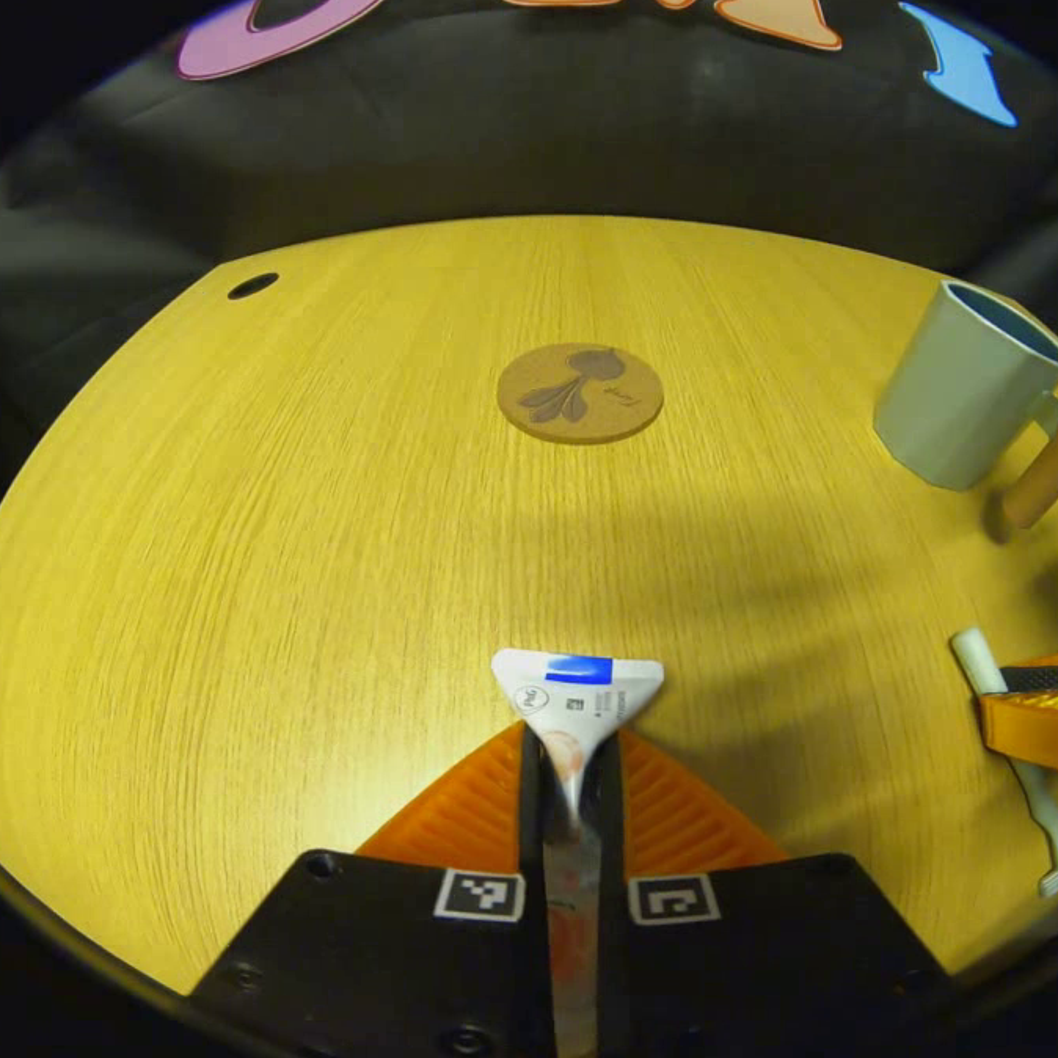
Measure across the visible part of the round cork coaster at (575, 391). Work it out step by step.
True span: about 8.4 cm
Edges: (498, 394), (661, 394)
Span in the image = 661 - 498 = 163 px
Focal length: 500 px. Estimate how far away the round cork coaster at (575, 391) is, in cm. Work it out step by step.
Distance from the camera = focal length * true span / span in the image = 500 * 8.4 / 163 = 25.8 cm
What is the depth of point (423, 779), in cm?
14.0
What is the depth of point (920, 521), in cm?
20.7
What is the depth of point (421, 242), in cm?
38.6
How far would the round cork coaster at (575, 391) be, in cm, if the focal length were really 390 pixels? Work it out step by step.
Distance from the camera = focal length * true span / span in the image = 390 * 8.4 / 163 = 20.1 cm
